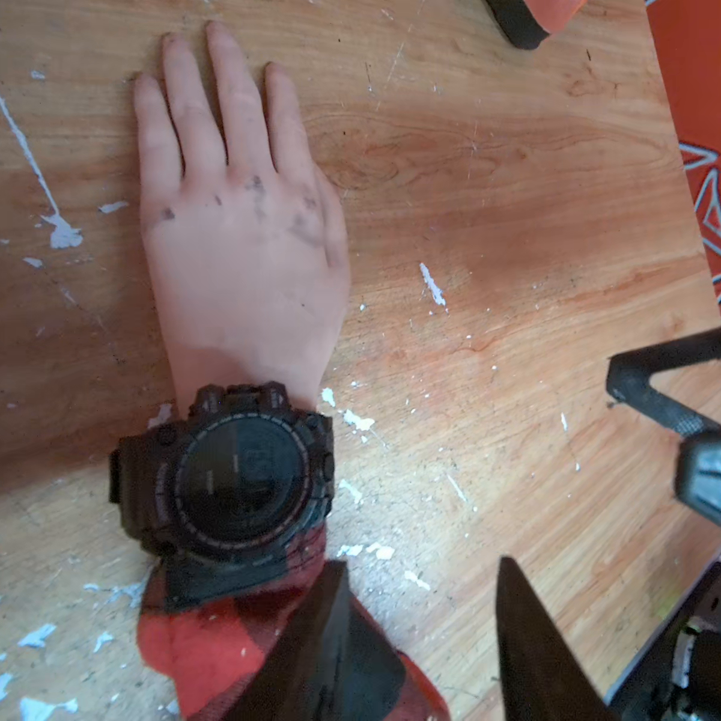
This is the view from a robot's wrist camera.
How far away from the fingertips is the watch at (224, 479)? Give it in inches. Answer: 3
